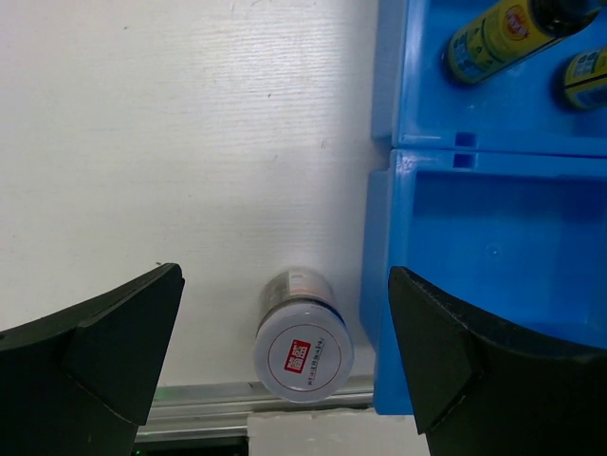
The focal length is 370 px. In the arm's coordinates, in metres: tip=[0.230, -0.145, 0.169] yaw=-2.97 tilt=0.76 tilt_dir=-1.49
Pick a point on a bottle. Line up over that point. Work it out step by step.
Bottle: pixel (580, 80)
Spot straight below the gripper: (274, 227)
Offset right in the picture ≈ 0.219 m
Offset up in the picture ≈ 0.111 m
Picture right, in the arm's axes = (cos(yaw), sin(yaw)) = (cos(-2.97), sin(-2.97)) = (-0.985, -0.171)
Picture up, in the arm's axes = (-sin(yaw), cos(yaw)) = (0.171, -0.985)
Move = offset right × picture right + offset up × picture up = 0.219 × (-0.985, -0.171) + 0.111 × (0.171, -0.985) = (-0.197, -0.147) m
Target = tip + move = (0.230, -0.145) + (-0.197, -0.147) = (0.033, -0.292) m
Distance to move = √((-0.197)² + (-0.147)²) = 0.246 m
Lined up before moving (within 0.02 m)? 0.246 ≥ 0.02, so no
